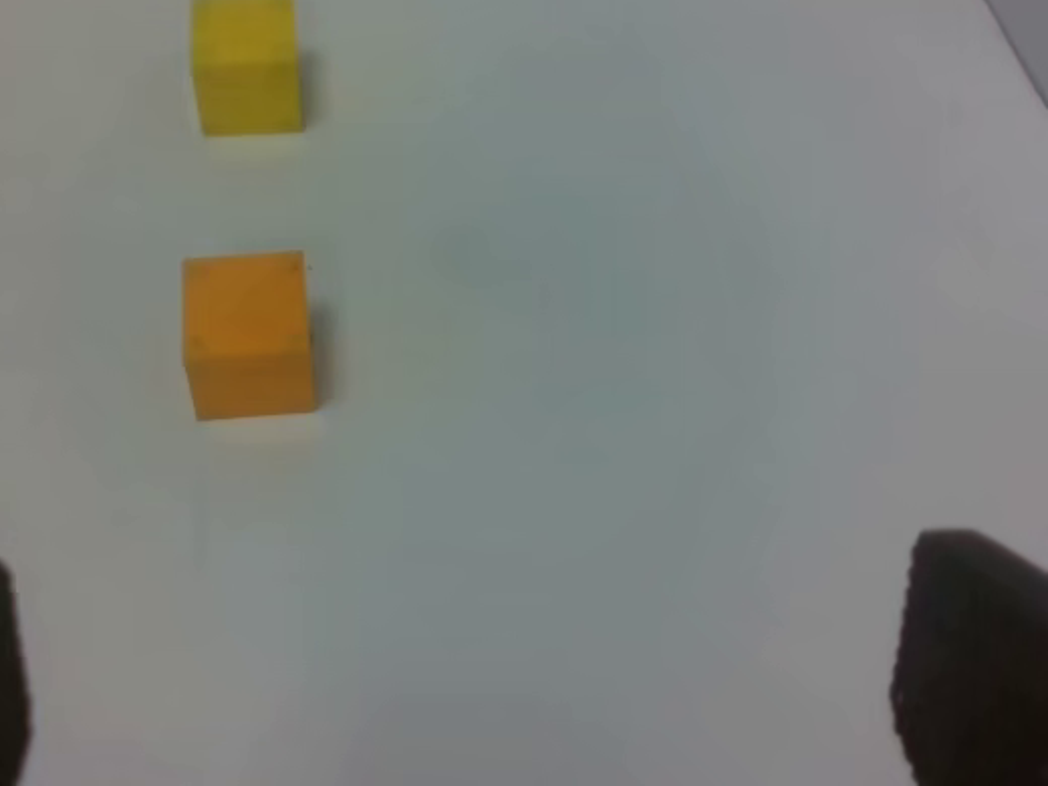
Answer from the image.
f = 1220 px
Prompt: Planning a pinch grasp: is the orange cube at pixel (248, 347) narrower than the 6.1 cm finger gap?
Response: Yes

Prompt: how far apart the orange cube at pixel (248, 347) and the yellow cube at pixel (244, 31)
[centimeters]
Response: 14.8 cm

Prompt: The orange cube at pixel (248, 347) — depth? [centimeters]
Response: 38.0 cm

Prompt: From this vantage point, how far off is the yellow cube at pixel (244, 31)? [centimeters]
Response: 46.9 cm

